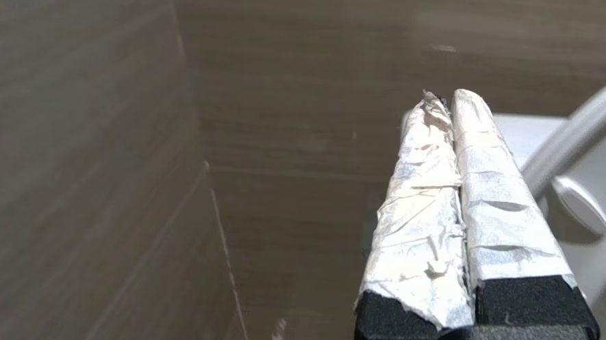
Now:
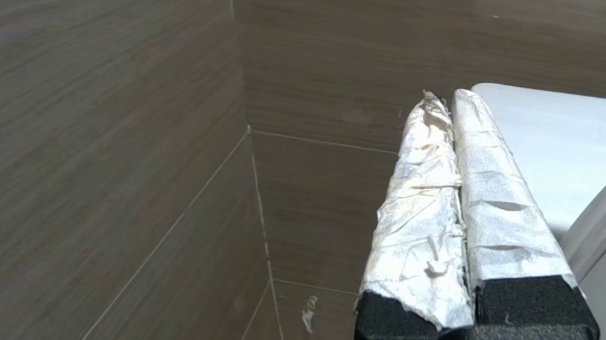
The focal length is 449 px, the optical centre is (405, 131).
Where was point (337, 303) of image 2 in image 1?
[307, 326]
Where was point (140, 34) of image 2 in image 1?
[99, 91]
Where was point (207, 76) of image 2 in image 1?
[164, 121]
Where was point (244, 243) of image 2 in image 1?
[210, 275]
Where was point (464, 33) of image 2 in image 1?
[398, 65]
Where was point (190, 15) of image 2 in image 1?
[144, 68]
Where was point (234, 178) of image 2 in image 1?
[196, 213]
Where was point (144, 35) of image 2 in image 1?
[103, 92]
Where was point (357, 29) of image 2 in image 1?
[302, 67]
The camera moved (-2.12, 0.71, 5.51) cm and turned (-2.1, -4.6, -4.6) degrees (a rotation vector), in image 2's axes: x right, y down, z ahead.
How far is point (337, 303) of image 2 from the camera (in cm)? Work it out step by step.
Same point in image 1: (307, 326)
Lens distortion: small
With the camera's turn undone = (307, 326) rotated by (2.1, 4.6, 4.6) degrees = (331, 297)
Parallax in x = 331 - 337 = -6 px, too small to triangulate
Depth by eye ≈ 80.3 cm
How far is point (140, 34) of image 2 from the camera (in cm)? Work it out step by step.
Same point in image 1: (99, 91)
Lens distortion: small
With the camera's turn undone = (99, 91) rotated by (2.1, 4.6, 4.6) degrees = (152, 55)
Parallax in y = 55 - 34 = 21 px
Pixels from centre = 55 - 131 = -76 px
Depth = (focal length * move down - pixels from centre * move ahead) / parallax = (449 * 0.71 - (-76) * 5.51) / 21 = (318.79 - (-418.76)) / 21 = 737.55 / 21 = 35.1 cm
